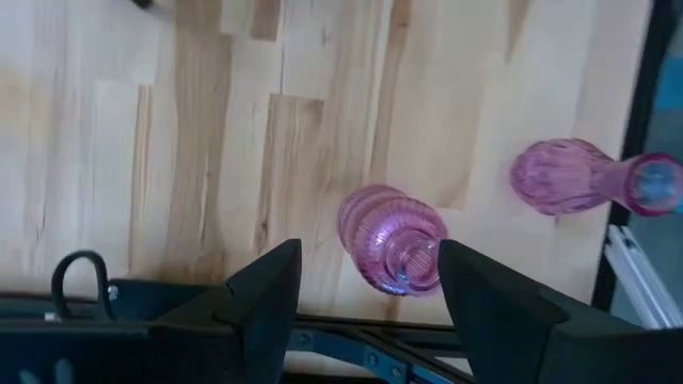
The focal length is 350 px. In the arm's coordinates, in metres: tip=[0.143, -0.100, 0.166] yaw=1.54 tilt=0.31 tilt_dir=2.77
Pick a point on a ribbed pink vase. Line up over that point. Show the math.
Ribbed pink vase: at (392, 228)
Going straight down, the gripper lands at: (334, 204)
Error right in the image ≈ 0.025 m
Error up in the image ≈ -0.005 m
Image right, in the arm's axes = (cos(yaw), sin(yaw)) = (cos(1.54), sin(1.54)) = (0.031, 1.000)
Image up, in the arm's axes = (-sin(yaw), cos(yaw)) = (-1.000, 0.031)
Move = error right · image right + error up · image up = 0.025 · (0.031, 1.000) + (-0.005) · (-1.000, 0.031) = (0.006, 0.025) m
New position = tip + move = (0.143, -0.100) + (0.006, 0.025) = (0.149, -0.075) m
Distance to move = √(0.006² + 0.025²) = 0.026 m
Already lined up (within 0.02 m)? 0.026 ≥ 0.02, so no
